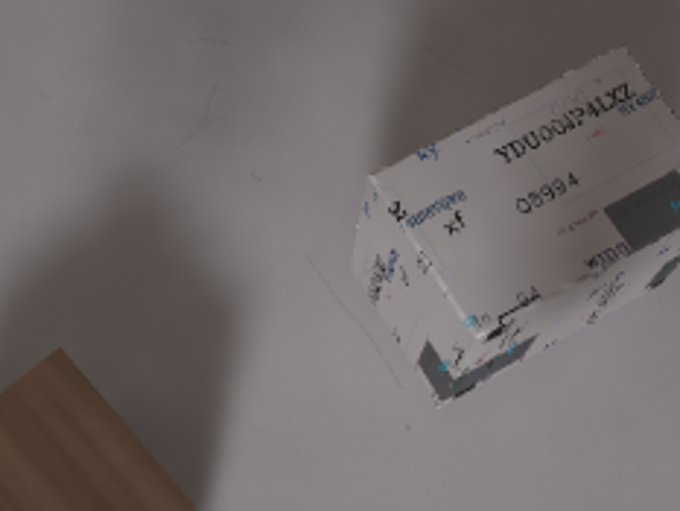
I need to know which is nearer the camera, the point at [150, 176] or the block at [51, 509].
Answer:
The block at [51, 509].
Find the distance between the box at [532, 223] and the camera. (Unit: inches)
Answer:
9.1 in.
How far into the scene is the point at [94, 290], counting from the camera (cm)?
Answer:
27.2 cm.
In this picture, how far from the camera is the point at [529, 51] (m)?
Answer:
0.303 m.
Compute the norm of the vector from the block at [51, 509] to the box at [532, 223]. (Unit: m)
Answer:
0.105 m.
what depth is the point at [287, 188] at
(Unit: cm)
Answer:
28.5 cm.
